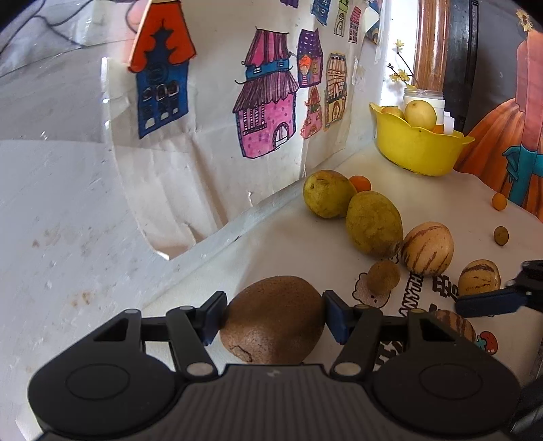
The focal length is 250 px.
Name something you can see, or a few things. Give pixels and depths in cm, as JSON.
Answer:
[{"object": "white cloth", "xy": [278, 244], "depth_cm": 23.2}, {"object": "brown kiwi", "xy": [273, 319], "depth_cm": 11.5}, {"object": "yellow bowl", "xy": [417, 153], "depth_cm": 36.0}]

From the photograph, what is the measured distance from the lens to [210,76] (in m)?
0.134

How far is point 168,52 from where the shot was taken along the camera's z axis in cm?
10.2

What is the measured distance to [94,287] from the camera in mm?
126

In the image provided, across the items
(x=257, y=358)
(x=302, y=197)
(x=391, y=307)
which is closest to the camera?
(x=257, y=358)

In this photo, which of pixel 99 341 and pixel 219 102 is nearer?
pixel 99 341

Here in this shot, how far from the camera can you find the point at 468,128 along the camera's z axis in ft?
1.778

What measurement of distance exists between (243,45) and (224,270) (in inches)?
6.87

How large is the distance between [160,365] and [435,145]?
0.442 m

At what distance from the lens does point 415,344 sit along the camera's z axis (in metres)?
0.065

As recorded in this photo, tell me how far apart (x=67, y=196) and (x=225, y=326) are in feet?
0.350

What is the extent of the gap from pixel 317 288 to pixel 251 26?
20.6 centimetres

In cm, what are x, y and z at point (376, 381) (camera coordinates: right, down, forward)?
(2.6, 3.7, 5.2)

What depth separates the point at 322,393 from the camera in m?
0.050

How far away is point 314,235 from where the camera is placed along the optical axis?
24.5 centimetres

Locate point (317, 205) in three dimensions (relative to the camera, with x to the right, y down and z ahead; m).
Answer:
(0.044, -0.031, 0.249)

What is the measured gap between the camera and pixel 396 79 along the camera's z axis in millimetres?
398

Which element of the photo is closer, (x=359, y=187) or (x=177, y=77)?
(x=177, y=77)
